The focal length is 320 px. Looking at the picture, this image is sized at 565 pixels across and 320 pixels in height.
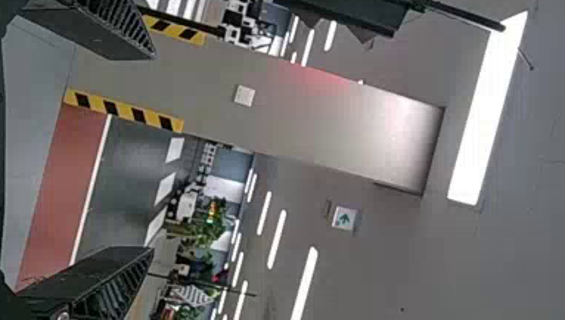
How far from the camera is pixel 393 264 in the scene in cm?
257.4

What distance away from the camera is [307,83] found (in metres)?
2.253

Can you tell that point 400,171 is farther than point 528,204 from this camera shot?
Yes

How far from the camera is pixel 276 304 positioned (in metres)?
5.019

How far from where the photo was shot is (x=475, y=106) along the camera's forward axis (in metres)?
2.129

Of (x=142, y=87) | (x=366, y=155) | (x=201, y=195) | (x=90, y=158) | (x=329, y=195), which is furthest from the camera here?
(x=201, y=195)

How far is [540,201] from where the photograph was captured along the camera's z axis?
158.3cm

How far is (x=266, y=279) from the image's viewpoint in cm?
575.0

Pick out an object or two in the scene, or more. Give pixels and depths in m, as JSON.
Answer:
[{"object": "pillar", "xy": [255, 106], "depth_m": 2.197}, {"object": "ceiling panel", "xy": [487, 117], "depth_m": 2.013}]

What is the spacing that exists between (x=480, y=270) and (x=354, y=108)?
4.116ft

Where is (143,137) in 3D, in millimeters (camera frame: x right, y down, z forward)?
(-1651, -265, 3739)

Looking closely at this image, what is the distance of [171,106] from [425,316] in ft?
7.094

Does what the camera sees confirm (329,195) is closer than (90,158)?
No

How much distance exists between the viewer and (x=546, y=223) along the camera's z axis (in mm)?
1535

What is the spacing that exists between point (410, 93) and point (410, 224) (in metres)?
1.208

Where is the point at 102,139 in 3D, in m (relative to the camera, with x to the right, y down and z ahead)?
(-1.567, -0.181, 2.717)

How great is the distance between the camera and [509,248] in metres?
1.678

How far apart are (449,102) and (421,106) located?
0.212m
